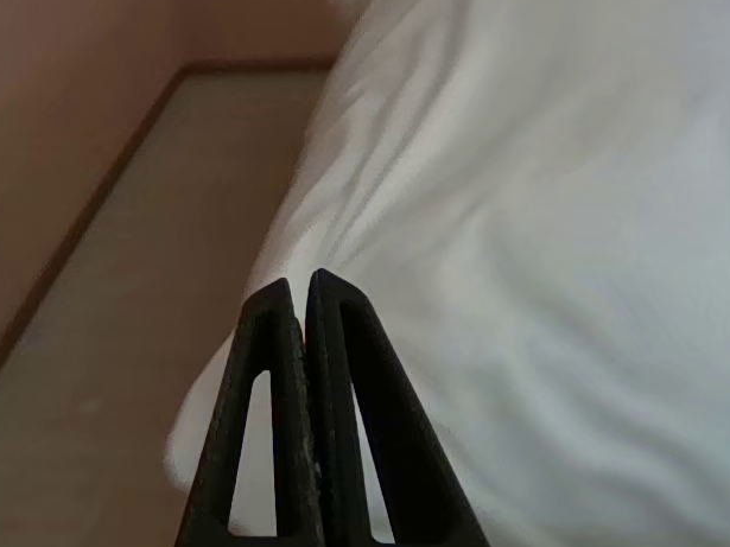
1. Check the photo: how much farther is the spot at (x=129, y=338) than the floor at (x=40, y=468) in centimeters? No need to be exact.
28
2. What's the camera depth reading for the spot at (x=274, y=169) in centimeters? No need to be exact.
204
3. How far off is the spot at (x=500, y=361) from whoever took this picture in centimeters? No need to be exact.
46
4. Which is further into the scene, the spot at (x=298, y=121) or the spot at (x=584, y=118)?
spot at (x=298, y=121)
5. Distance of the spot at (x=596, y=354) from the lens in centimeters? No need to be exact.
47
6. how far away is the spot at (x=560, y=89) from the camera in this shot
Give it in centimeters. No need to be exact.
73
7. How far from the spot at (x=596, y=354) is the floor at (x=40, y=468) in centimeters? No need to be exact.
98
